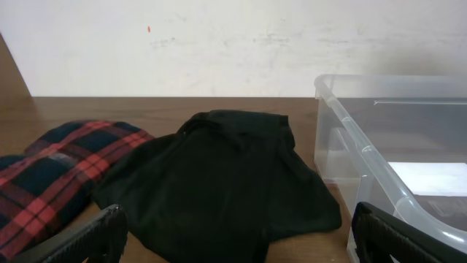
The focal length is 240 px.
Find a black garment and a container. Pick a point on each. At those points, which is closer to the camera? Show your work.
Black garment: at (216, 188), depth: about 27.6 cm
Container: at (391, 148), depth: about 39.4 cm
Depths: 27.6 < 39.4
Closer: black garment
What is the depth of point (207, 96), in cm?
61.4
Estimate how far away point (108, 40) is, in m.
0.55
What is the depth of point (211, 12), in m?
0.51
